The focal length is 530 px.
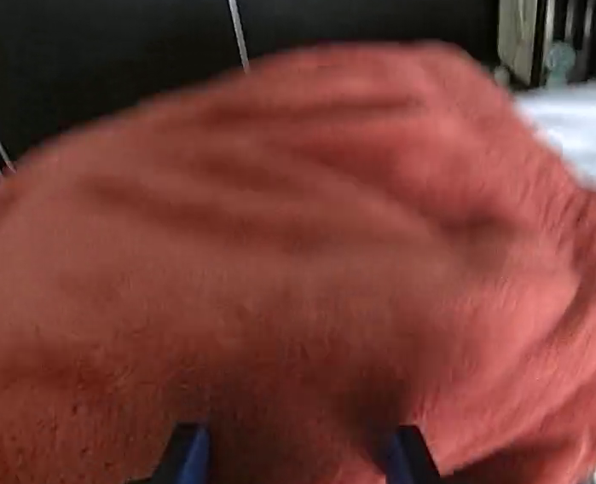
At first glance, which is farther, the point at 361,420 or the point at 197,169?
the point at 197,169

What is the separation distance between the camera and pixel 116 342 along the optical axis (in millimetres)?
128

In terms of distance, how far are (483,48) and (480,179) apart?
4.620ft

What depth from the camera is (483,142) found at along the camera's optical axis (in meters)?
0.20

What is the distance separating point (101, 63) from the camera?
1203 millimetres

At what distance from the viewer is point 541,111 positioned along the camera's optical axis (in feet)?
1.46

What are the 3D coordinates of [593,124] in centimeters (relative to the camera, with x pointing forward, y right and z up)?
(42.2, 27.0, 11.5)

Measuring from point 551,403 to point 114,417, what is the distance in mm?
129

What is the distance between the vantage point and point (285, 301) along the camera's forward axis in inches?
5.52

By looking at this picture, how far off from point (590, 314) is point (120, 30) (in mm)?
1253

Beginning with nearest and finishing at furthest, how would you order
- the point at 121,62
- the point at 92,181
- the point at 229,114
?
the point at 92,181 < the point at 229,114 < the point at 121,62

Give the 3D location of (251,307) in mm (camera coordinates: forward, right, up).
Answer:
(138, -12, -17)

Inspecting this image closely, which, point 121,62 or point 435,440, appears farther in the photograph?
point 121,62

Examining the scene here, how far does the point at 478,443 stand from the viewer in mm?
138

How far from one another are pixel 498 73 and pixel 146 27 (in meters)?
0.95

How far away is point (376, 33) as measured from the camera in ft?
4.32

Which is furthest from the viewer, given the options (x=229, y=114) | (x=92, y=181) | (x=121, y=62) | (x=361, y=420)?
(x=121, y=62)

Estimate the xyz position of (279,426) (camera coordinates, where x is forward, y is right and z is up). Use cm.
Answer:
(12.2, -0.5, -4.4)

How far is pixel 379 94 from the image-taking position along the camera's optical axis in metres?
0.22

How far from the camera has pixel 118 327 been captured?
0.13 m

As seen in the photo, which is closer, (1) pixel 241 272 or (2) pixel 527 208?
(1) pixel 241 272

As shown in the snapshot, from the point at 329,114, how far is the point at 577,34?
1.18 m

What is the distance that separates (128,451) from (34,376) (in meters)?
0.03
